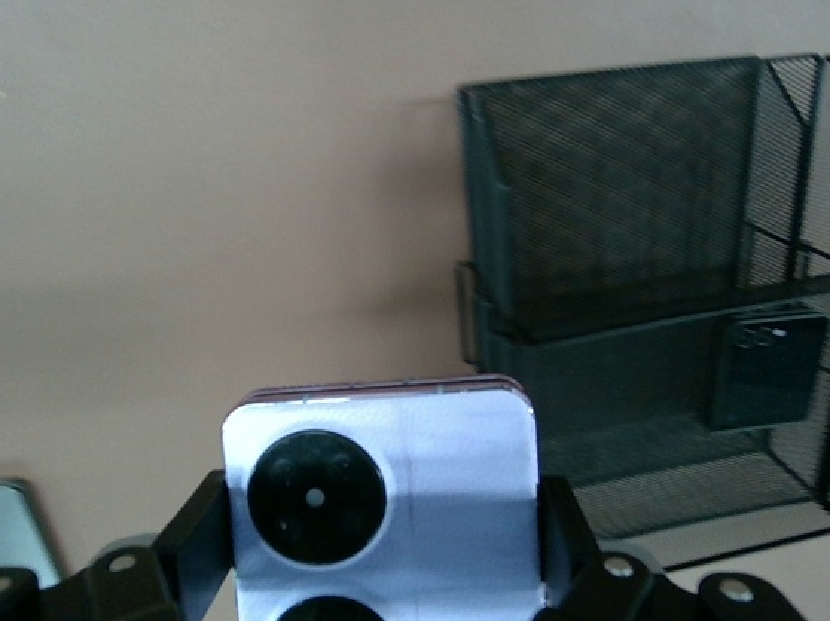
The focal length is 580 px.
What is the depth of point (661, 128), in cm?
45.4
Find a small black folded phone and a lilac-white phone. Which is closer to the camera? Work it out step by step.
Small black folded phone: pixel (762, 367), depth: about 37.2 cm
Lilac-white phone: pixel (384, 498), depth: about 13.7 cm
Comparison: 13.7 < 37.2
Answer: lilac-white phone
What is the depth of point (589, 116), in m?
0.441
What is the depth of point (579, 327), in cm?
34.4
